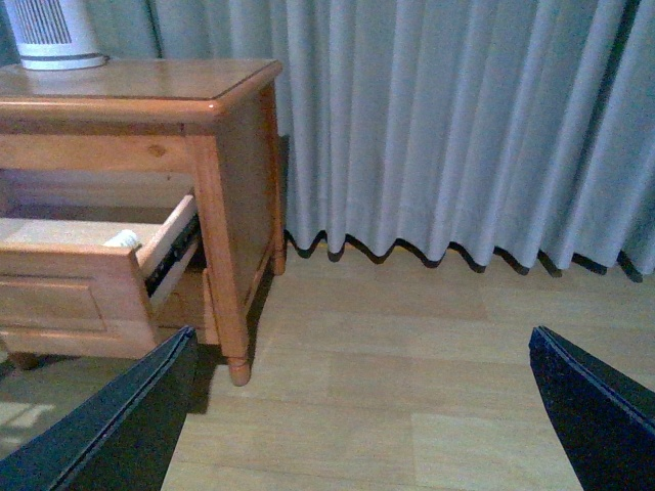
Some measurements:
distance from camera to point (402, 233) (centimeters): 106
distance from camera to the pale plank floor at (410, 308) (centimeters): 95
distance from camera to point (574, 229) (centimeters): 95
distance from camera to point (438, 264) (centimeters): 110
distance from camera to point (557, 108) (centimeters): 83
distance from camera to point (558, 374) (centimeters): 9
